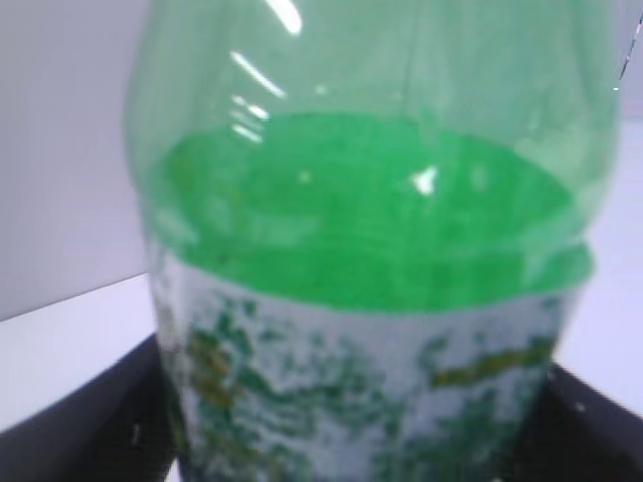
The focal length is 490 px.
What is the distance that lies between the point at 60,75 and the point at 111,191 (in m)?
0.071

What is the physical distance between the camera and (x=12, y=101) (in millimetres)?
232

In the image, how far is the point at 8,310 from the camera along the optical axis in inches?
9.98

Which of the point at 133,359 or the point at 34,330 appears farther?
the point at 34,330

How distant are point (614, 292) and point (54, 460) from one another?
0.334 m

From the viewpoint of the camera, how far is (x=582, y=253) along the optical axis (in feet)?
1.155

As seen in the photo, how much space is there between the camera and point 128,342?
235 mm

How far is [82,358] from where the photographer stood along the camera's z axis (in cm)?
22.3

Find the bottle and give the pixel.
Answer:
[372, 262]

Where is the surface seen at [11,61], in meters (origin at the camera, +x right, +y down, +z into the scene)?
(-0.140, -0.074, 0.223)

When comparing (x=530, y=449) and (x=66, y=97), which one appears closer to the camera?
(x=530, y=449)

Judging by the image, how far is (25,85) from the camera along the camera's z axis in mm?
231

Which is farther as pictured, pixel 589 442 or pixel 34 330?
pixel 34 330

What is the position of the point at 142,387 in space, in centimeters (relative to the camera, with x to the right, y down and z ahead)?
(-3.3, 2.9, 9.0)

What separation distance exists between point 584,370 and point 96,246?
0.272 m

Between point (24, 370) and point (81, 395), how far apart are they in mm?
162

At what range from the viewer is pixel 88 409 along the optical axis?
7.9 centimetres

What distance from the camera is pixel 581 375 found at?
0.249 metres
